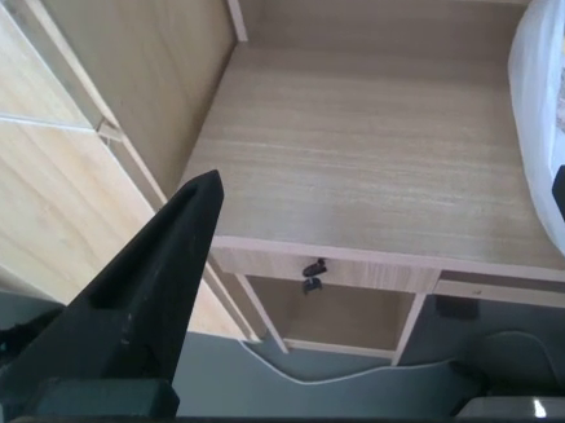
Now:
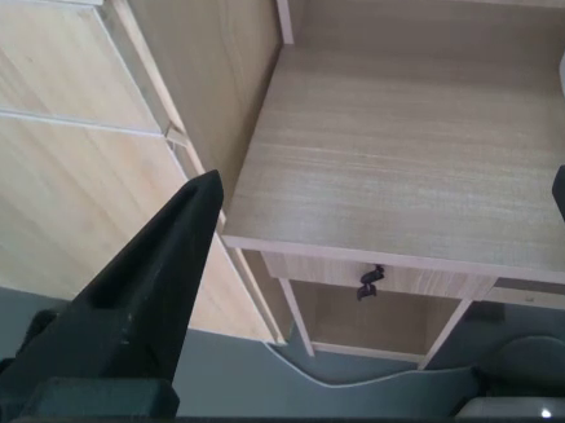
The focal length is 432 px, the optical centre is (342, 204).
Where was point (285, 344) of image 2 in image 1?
[259, 342]
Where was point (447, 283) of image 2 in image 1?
[394, 277]
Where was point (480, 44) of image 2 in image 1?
[433, 40]
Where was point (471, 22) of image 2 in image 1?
[426, 19]
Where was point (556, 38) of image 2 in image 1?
[509, 33]
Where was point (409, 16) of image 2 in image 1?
[364, 13]
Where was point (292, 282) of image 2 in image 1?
[249, 278]
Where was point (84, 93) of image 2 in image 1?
[11, 89]
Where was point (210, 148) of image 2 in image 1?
[151, 143]
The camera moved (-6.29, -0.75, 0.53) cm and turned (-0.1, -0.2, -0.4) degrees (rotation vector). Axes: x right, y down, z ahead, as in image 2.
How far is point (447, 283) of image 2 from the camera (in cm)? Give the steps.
Match in image 1: (394, 277)
Lens distortion: small
With the camera's turn undone = (394, 277) rotated by (0.1, 0.2, 0.4) degrees = (395, 277)
Disparity in x = 395 − 447 = -52 px
Pixels from centre = 395 − 342 = 53 px
Depth = (focal length × move right − pixels from centre × move ahead) / disparity = (432 × (-6.29) − 53 × 0.53) / (-52) = (-2717.28 − 28.09) / (-52) = -2745.37 / (-52) = 52.8 cm
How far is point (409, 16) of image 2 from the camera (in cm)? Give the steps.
Match in image 1: (364, 13)
Lens distortion: small
With the camera's turn undone = (364, 13) rotated by (0.1, 0.2, 0.4) degrees = (367, 12)
Disparity in x = 367 − 409 = -42 px
Pixels from centre = 367 − 342 = 25 px
Depth = (focal length × move right − pixels from centre × move ahead) / disparity = (432 × (-6.29) − 25 × 0.53) / (-42) = (-2717.28 − 13.25) / (-42) = -2730.53 / (-42) = 65.0 cm
